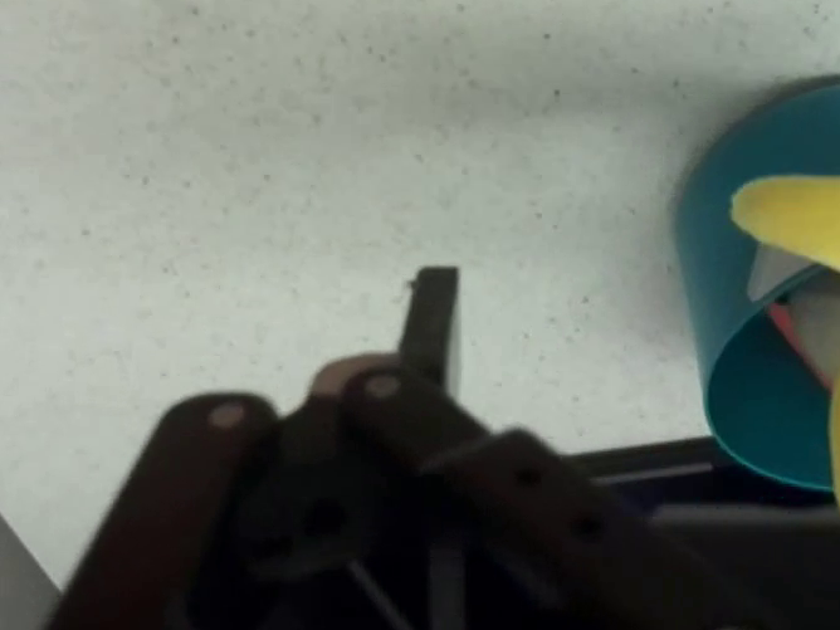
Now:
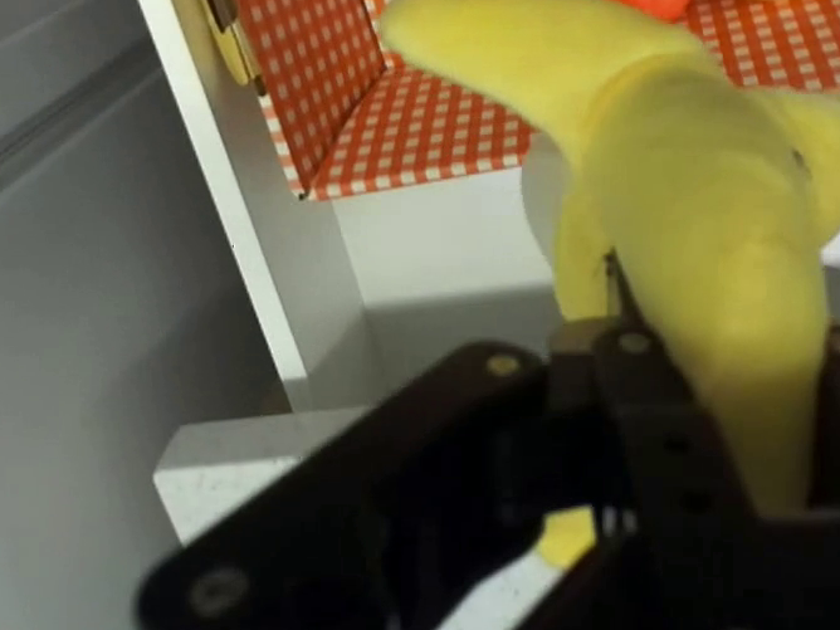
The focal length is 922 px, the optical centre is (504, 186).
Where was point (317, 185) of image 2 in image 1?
out of view
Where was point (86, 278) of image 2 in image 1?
out of view
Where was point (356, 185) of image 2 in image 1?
out of view
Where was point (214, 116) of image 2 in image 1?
out of view
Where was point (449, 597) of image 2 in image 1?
on the gripper
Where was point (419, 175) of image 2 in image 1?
out of view
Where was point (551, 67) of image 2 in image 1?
moved
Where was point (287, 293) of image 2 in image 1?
out of view
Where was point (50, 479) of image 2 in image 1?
out of view
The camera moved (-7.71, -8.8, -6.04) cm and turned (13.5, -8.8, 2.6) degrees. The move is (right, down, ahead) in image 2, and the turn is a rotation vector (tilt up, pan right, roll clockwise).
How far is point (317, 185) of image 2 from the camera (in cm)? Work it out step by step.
Same point in image 1: out of view, so can't triangulate
Estimated depth ≈ 38.0 cm
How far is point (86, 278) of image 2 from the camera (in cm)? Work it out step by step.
Same point in image 1: out of view, so can't triangulate
Estimated depth ≈ 46.9 cm
